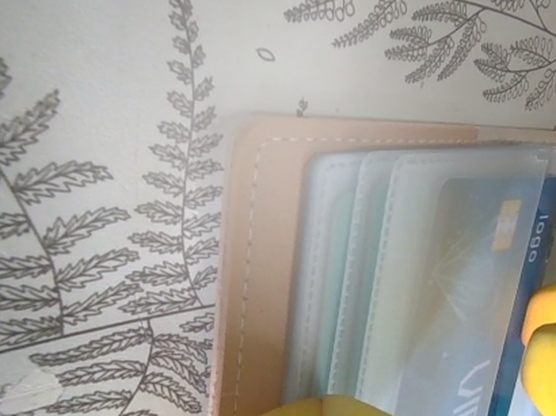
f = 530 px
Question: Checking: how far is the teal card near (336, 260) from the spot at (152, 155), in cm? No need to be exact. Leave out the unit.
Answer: 3

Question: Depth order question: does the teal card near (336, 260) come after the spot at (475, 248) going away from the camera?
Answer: no

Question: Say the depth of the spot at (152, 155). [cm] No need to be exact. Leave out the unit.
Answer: 7

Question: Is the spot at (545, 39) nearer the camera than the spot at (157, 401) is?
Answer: no

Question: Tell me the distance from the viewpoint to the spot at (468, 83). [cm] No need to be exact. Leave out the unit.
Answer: 11

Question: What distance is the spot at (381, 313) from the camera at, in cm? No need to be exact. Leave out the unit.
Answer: 10

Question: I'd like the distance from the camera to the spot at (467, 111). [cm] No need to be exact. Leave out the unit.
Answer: 11

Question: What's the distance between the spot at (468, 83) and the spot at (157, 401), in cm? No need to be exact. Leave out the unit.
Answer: 9

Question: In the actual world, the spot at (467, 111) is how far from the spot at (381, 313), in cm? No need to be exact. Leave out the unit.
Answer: 5

